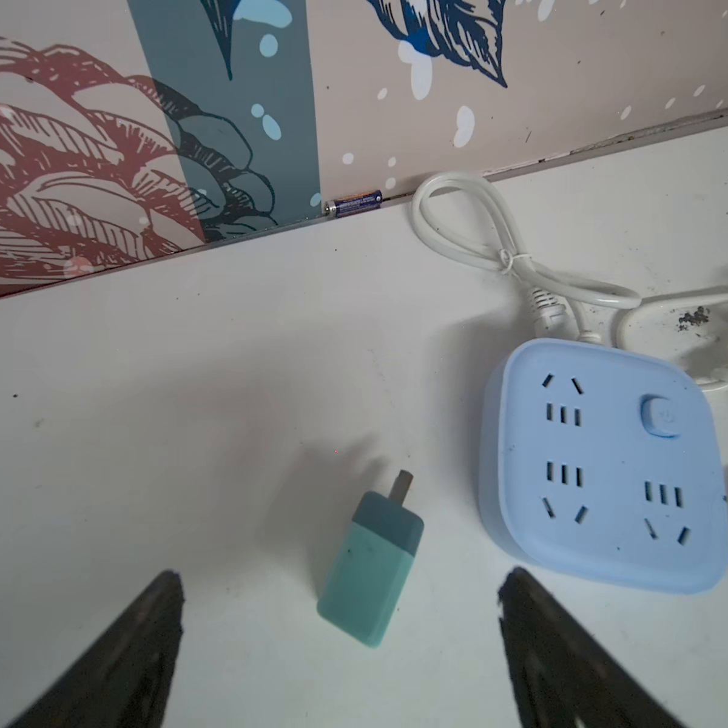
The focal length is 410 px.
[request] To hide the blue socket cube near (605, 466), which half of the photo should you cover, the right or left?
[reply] right
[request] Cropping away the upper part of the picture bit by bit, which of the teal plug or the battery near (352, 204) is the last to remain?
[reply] the teal plug
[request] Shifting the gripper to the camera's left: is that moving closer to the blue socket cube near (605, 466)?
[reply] no
